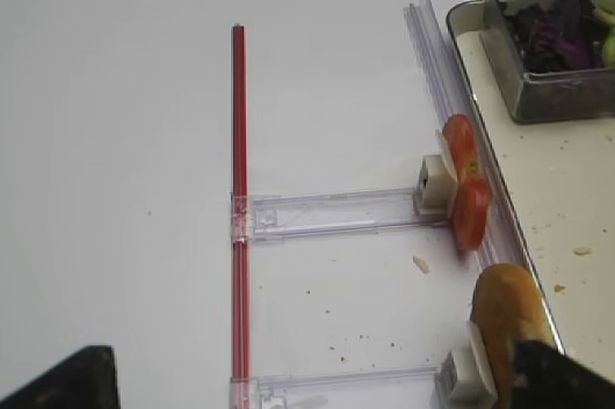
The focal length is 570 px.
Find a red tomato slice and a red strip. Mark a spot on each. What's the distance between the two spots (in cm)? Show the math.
Red tomato slice: pixel (474, 194), depth ≈ 34.2 cm
Red strip: pixel (241, 341), depth ≈ 35.2 cm
Offset across the image ≈ 16.7 cm
Depth offset = 35.2 − 34.2 = 1.0 cm
Straight-line distance = √(offset across the image² + depth offset²) = √(16.7² + 1.0²) = 16.7 cm
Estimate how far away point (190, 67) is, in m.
0.491
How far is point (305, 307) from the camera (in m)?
0.365
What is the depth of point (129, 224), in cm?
40.3
